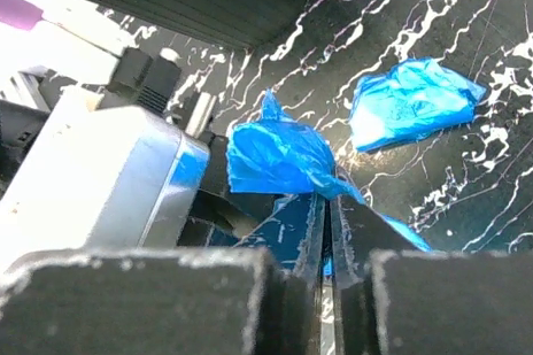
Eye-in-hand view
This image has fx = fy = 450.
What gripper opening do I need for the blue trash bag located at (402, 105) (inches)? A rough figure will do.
about 3 inches

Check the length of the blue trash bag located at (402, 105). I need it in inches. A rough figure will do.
about 5 inches

